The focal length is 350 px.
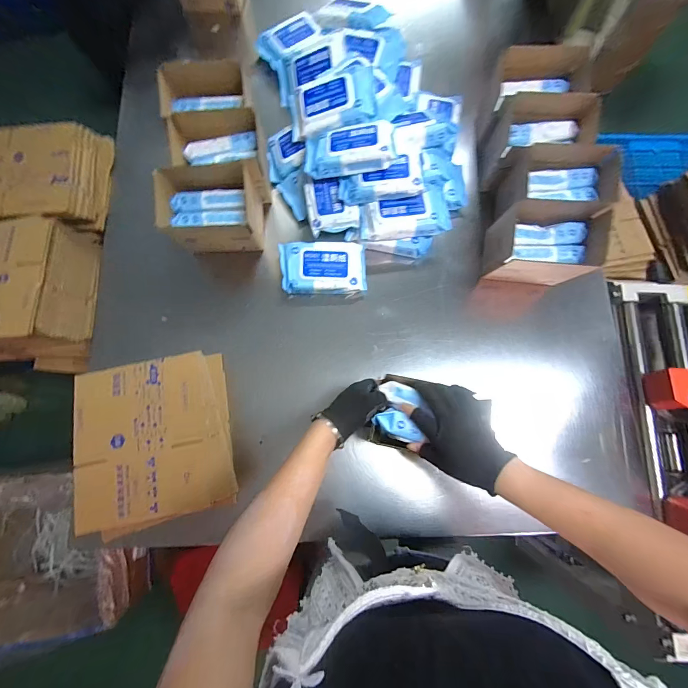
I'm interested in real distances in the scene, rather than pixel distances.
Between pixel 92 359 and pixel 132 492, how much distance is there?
332 millimetres

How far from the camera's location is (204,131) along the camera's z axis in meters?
0.780

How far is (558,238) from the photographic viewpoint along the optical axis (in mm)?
676

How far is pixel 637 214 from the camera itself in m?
1.084

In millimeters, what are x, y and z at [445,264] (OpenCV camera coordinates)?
(230, -179, 781)

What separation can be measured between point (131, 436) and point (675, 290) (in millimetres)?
1261

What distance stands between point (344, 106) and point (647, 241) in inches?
39.75

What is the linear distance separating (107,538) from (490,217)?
99.7 centimetres

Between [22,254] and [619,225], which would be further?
[619,225]

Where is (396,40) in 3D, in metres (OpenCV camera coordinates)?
(0.134, -0.772, 0.878)

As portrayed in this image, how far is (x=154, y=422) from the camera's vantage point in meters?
0.587

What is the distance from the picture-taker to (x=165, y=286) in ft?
2.535

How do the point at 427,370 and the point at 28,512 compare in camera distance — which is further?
the point at 28,512

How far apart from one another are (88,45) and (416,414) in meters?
1.388

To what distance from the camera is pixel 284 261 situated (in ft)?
2.446

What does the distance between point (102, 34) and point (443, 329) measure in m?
1.299

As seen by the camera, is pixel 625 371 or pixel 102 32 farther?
pixel 102 32

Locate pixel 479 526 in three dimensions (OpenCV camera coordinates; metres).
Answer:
(0.264, 0.356, 0.672)

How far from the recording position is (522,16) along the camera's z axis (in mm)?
969

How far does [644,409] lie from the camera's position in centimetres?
75.1

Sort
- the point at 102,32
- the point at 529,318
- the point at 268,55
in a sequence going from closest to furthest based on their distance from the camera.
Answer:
the point at 529,318
the point at 268,55
the point at 102,32

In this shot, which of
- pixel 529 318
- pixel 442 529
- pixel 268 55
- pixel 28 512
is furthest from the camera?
pixel 28 512

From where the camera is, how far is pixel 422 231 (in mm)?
739
